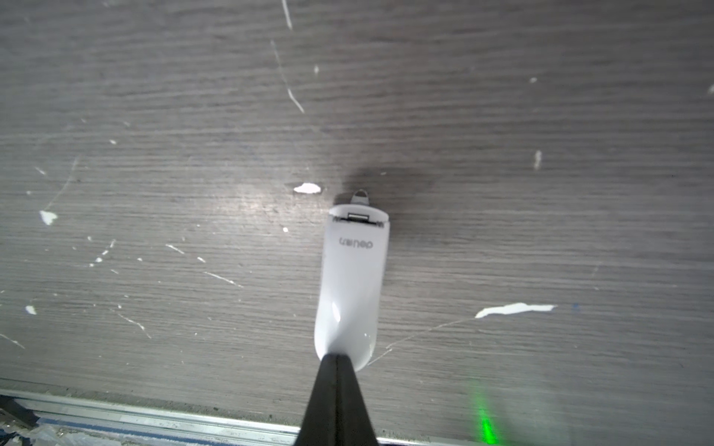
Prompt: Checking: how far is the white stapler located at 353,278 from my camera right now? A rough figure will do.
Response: about 9 cm

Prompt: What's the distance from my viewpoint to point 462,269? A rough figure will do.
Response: about 11 cm

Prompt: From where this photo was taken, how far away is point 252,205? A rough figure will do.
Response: about 11 cm

